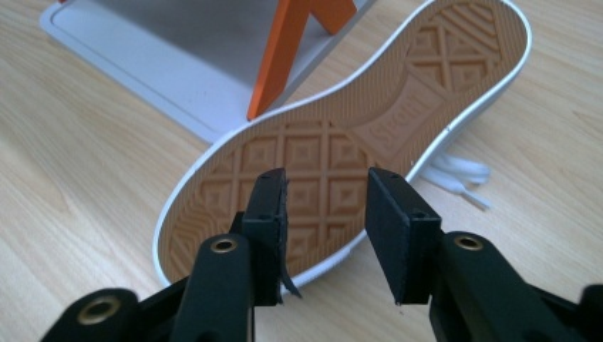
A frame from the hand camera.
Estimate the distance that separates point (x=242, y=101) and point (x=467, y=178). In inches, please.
6.7in
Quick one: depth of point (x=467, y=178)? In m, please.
0.210m
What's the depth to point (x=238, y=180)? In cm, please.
16.8cm
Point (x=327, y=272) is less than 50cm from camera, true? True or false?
true
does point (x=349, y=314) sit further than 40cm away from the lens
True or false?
false
